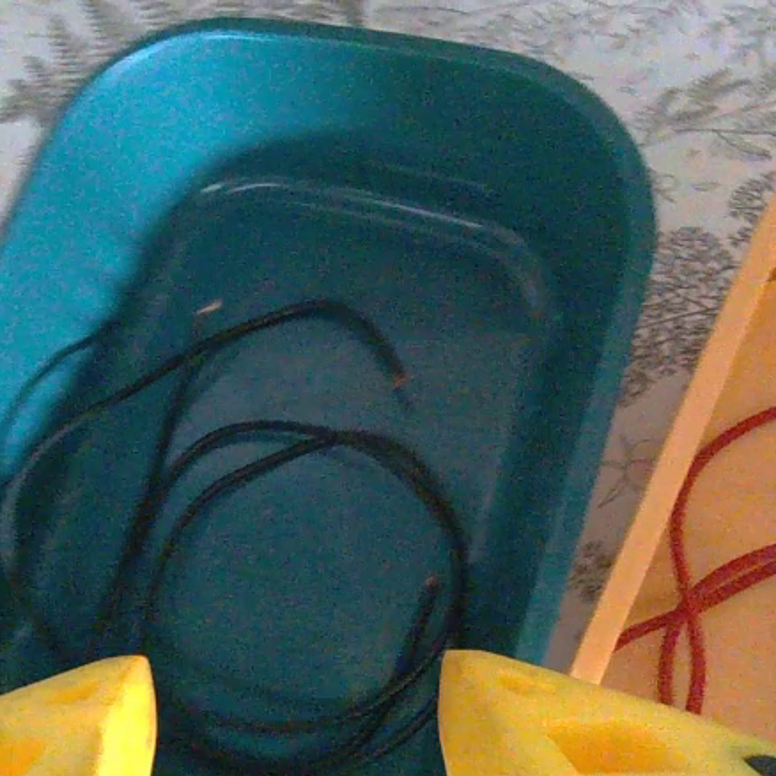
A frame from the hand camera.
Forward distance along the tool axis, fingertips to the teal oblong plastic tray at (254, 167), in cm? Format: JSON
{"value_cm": 17.8}
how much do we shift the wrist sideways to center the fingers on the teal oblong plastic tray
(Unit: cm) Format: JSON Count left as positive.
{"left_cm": 1.1}
